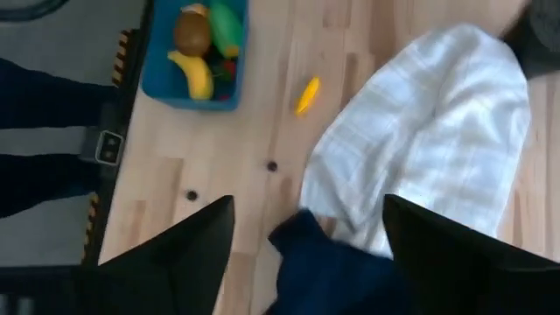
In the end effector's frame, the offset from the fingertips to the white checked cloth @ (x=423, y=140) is 0.188 meters right, 0.064 meters down and 0.295 meters forward.
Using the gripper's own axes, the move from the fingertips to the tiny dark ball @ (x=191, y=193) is 0.148 meters left, 0.139 meters down and 0.272 meters forward.
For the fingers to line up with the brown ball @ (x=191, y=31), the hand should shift 0.139 meters left.
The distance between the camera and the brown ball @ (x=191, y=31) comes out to 0.382 meters.
